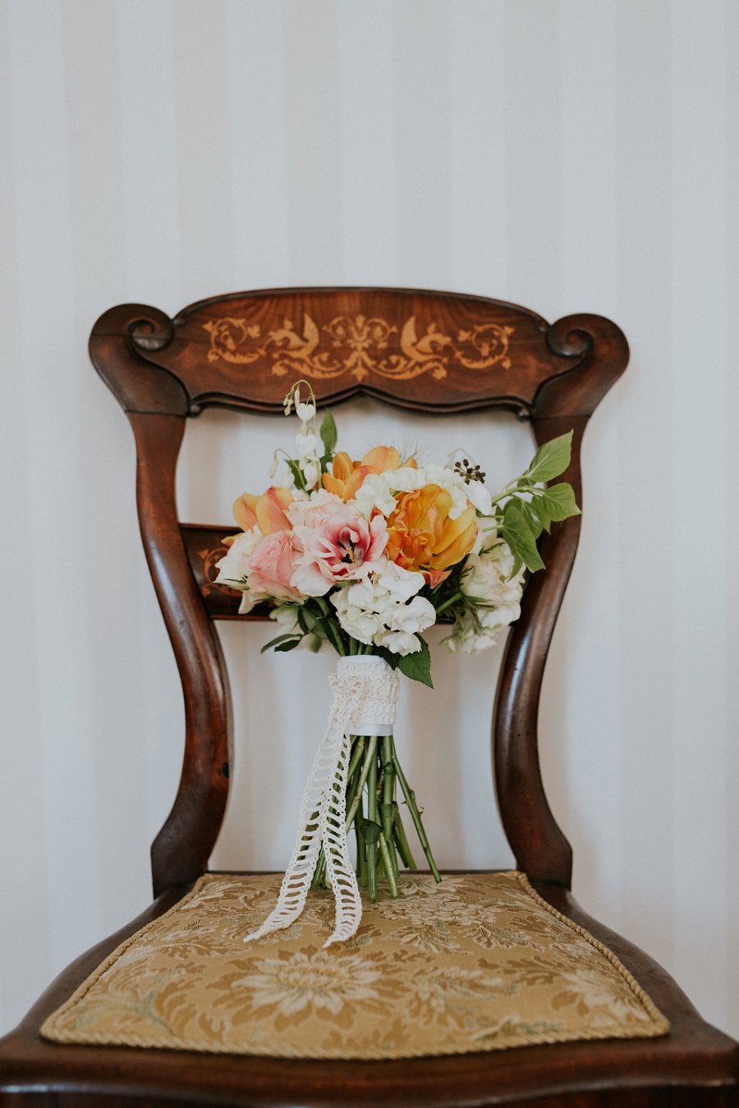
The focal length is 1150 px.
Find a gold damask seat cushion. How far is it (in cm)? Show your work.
Position in the image: (364, 978)
Opposite edges: (45, 1023), (626, 969)
Apparent size = √((626 − 45)² + (1023 − 969)²) = 584 px
True size ≈ 36.4 cm
Distance = focal length × true size / apparent size = 1150 × 36.4 / 584 = 71.7 cm
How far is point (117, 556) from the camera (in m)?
1.068
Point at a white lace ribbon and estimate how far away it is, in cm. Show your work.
Position in the image: (330, 795)
Opposite edges: (288, 927), (370, 654)
Apparent size = √((370 − 288)² + (927 − 654)²) = 285 px
True size ≈ 21.2 cm
Distance = focal length × true size / apparent size = 1150 × 21.2 / 285 = 85.5 cm
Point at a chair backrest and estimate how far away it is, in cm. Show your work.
Position in the image: (342, 368)
Opposite edges: (200, 873), (355, 288)
Apparent size = √((355 − 200)² + (873 − 288)²) = 605 px
True size ≈ 52.3 cm
Distance = focal length × true size / apparent size = 1150 × 52.3 / 605 = 99.4 cm
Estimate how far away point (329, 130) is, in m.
1.071
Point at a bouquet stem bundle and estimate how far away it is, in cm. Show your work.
Position in the image: (378, 817)
Opposite edges: (376, 734), (376, 899)
Apparent size = 899 − 734 = 165 px
True size ≈ 12.5 cm
Distance = focal length × true size / apparent size = 1150 × 12.5 / 165 = 87.1 cm
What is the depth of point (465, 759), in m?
1.076
